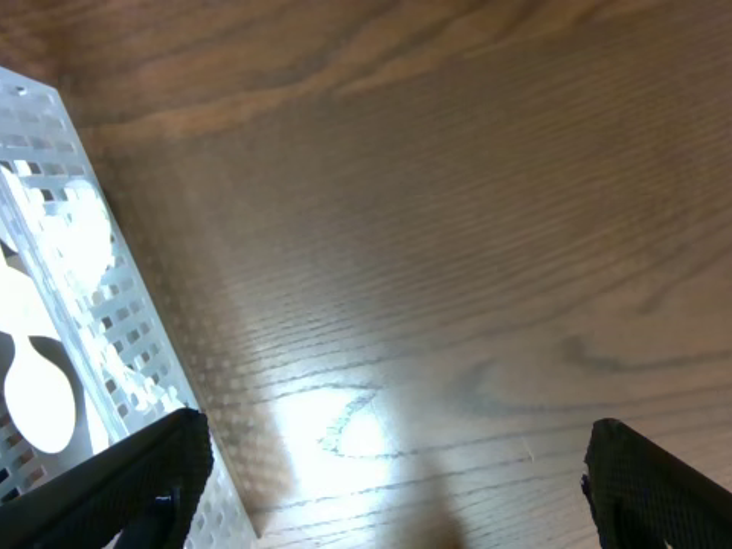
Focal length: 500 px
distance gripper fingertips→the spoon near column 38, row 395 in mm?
approximately 302 mm
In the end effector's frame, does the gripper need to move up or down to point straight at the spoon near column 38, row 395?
down
